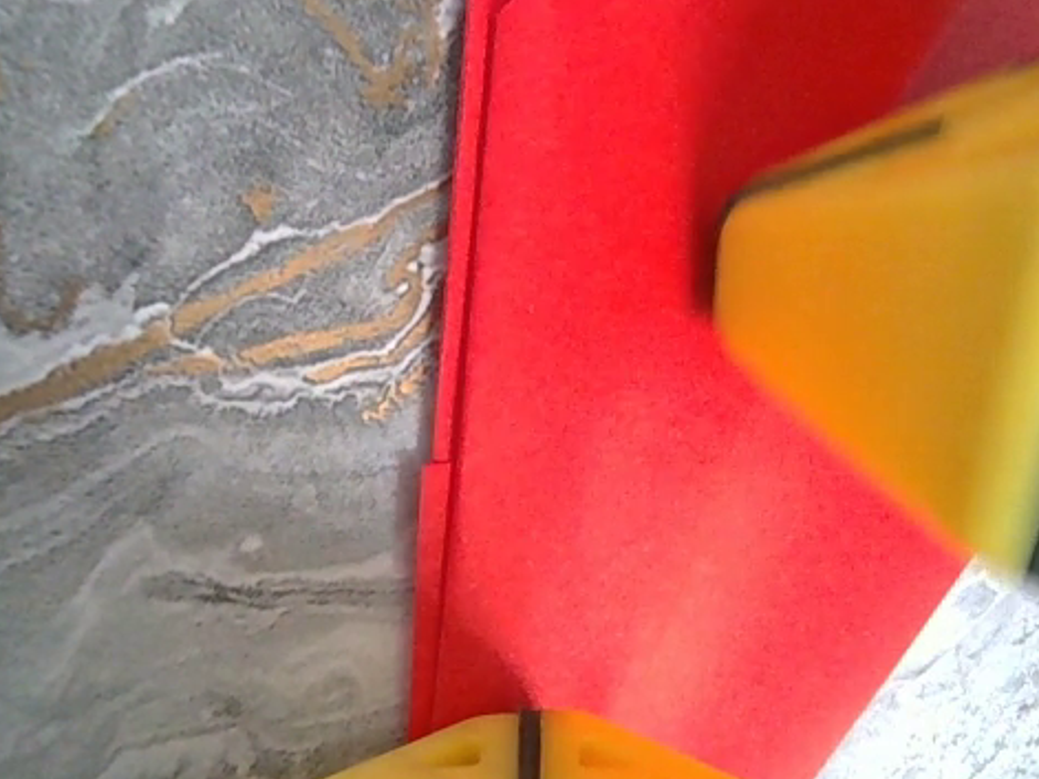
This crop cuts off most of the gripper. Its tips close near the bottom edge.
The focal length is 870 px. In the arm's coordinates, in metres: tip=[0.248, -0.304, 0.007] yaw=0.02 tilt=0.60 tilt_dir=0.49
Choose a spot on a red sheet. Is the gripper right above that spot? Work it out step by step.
Red sheet: at (649, 557)
Where the gripper would land: (517, 757)
Error right in the picture ≈ 0.016 m
Error up in the picture ≈ 0.020 m
Picture right, in the arm's axes = (cos(yaw), sin(yaw)) = (cos(0.02), sin(0.02)) = (1.000, 0.020)
Picture up, in the arm's axes = (-sin(yaw), cos(yaw)) = (-0.020, 1.000)
Move = error right * picture right + error up * picture up = 0.016 * (1.000, 0.020) + 0.020 * (-0.020, 1.000) = (0.016, 0.020) m
Target = tip + move = (0.248, -0.304) + (0.016, 0.020) = (0.264, -0.284) m
Length of the move = sqrt(0.016^2 + 0.020^2) = 0.026 m
Lined up (within 0.02 m)? 0.026 >= 0.02, so no
